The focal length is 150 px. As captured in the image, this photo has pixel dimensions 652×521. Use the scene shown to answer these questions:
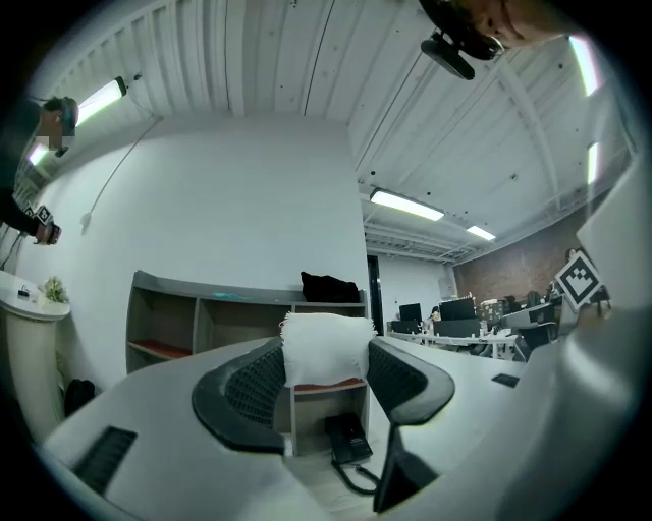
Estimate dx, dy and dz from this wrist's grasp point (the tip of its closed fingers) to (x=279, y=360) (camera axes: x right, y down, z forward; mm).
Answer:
(-39, 19, -15)

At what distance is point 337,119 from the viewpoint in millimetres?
1133

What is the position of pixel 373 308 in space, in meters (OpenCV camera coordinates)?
(1.228, 1.207, 3.528)

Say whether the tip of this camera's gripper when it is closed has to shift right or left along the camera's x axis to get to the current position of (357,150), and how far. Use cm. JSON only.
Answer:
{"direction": "right", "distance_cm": 36.5}

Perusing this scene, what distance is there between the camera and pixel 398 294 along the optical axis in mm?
3608

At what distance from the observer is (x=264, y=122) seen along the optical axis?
3.026 feet

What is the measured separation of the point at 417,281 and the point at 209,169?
470.4 cm

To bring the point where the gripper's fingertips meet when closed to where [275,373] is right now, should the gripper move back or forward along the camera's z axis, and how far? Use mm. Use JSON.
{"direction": "back", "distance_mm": 20}

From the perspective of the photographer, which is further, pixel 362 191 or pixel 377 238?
pixel 377 238

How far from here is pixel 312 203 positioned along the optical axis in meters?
0.761

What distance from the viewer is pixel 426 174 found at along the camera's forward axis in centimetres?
162.2

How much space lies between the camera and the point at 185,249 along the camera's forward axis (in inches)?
20.88

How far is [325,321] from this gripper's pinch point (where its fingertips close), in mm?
11

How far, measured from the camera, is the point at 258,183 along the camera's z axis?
2.361 ft

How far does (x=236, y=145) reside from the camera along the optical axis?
77.7 cm

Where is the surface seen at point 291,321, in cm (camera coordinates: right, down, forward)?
(-2.3, 4.6, 10.8)

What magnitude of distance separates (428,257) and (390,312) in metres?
1.914

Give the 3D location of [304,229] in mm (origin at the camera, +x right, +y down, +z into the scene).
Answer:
(-88, -141, 701)

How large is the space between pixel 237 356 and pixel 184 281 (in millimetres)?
665

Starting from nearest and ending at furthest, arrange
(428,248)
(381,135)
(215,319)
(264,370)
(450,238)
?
1. (264,370)
2. (215,319)
3. (381,135)
4. (450,238)
5. (428,248)

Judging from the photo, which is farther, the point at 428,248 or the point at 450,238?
the point at 428,248

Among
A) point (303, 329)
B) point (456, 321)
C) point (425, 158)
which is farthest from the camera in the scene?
point (456, 321)

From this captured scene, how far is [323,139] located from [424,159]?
4.251ft

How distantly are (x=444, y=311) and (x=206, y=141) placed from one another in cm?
336.4

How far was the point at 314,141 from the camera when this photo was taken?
95.3 cm

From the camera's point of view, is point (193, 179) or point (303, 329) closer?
point (303, 329)

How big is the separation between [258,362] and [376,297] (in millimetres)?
3822
